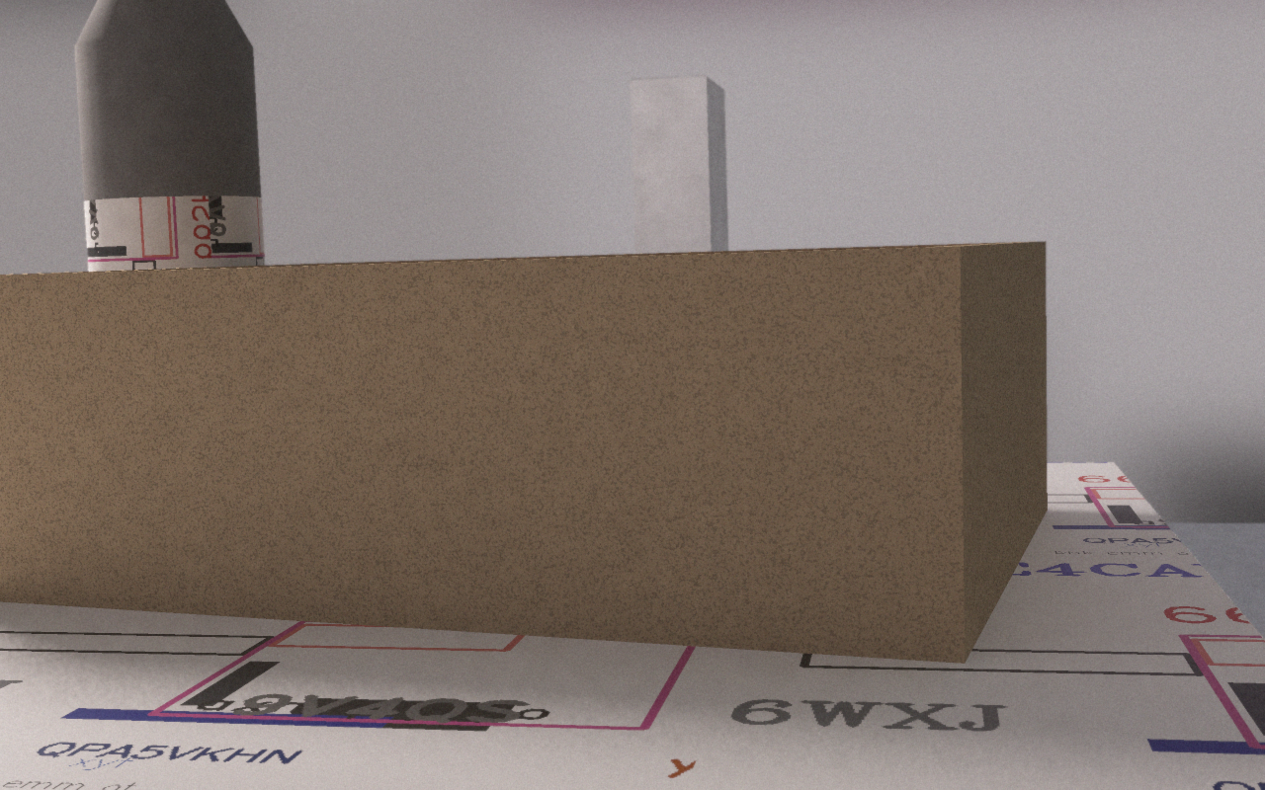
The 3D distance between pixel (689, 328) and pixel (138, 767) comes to 19.7 centimetres.
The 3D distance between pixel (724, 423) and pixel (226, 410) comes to 17.7 centimetres.
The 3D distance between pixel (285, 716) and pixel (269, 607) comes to 11.6 centimetres.
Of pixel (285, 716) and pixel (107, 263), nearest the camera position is pixel (285, 716).
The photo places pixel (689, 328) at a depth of 45.9 centimetres.
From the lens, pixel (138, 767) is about 37.1 centimetres away.
